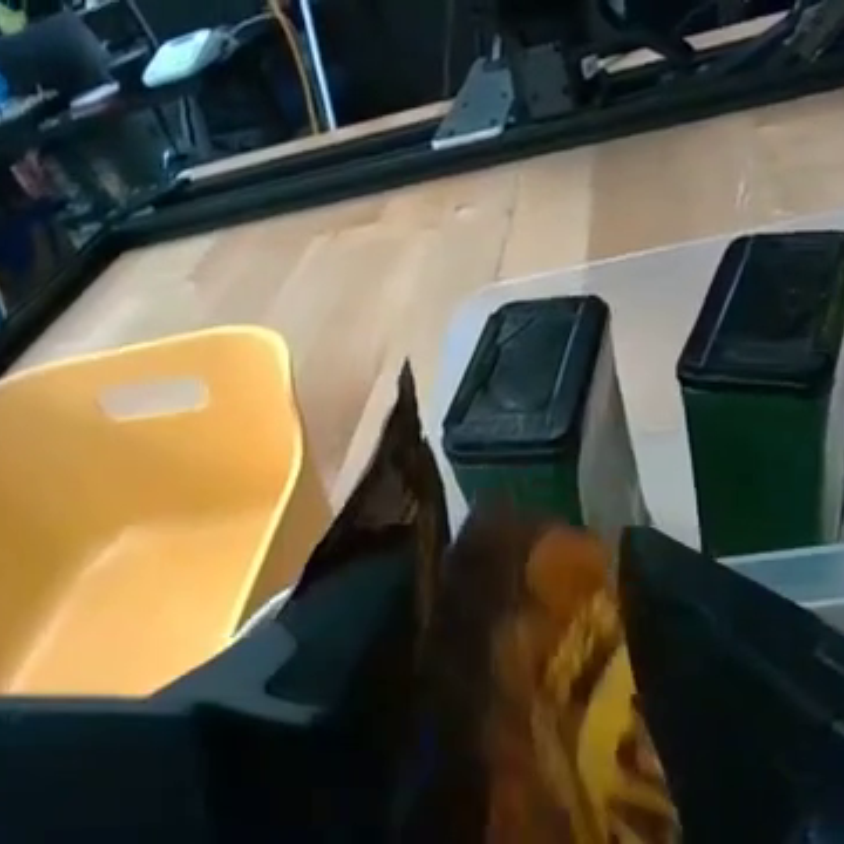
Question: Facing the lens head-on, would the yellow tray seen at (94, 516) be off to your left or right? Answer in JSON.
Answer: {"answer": "right"}

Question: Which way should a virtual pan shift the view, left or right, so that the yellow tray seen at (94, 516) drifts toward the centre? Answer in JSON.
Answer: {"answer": "left"}

